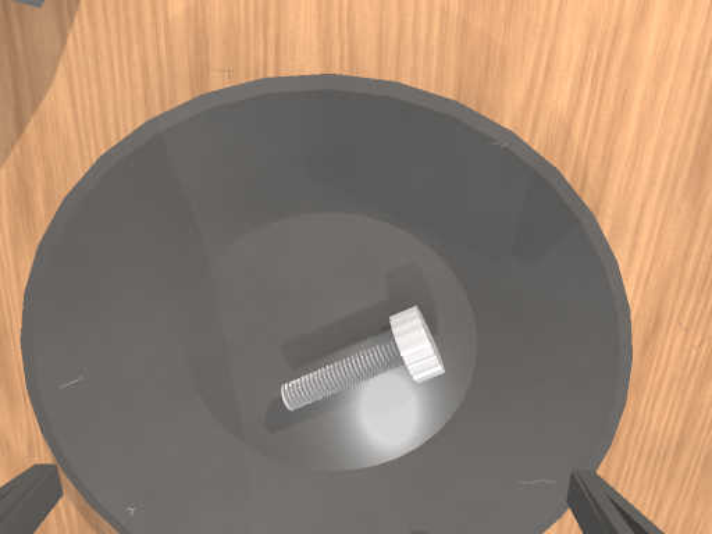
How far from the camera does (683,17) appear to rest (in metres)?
0.118

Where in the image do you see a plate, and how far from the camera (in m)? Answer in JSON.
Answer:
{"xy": [309, 277], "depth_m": 0.136}

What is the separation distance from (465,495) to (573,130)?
0.361ft

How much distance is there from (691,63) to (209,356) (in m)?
0.150

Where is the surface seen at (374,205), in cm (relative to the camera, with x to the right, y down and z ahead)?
(0.5, -1.6, 12.7)

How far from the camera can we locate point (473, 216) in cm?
12.2

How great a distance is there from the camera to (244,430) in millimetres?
154

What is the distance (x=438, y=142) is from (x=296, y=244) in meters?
0.047

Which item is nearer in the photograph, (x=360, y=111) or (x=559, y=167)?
(x=360, y=111)

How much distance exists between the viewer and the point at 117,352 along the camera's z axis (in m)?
0.134

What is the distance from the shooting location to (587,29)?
11.9 centimetres

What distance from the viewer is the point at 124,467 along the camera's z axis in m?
0.140

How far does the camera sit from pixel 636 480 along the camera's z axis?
165 millimetres

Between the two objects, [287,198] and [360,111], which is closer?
[360,111]

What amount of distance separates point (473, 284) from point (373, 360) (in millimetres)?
35

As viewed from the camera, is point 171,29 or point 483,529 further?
point 483,529

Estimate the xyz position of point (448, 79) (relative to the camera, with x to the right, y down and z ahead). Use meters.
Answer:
(0.023, -0.047, 0.123)

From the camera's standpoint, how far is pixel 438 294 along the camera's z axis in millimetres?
138

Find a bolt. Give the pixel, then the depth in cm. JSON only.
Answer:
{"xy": [373, 362], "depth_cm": 13.1}
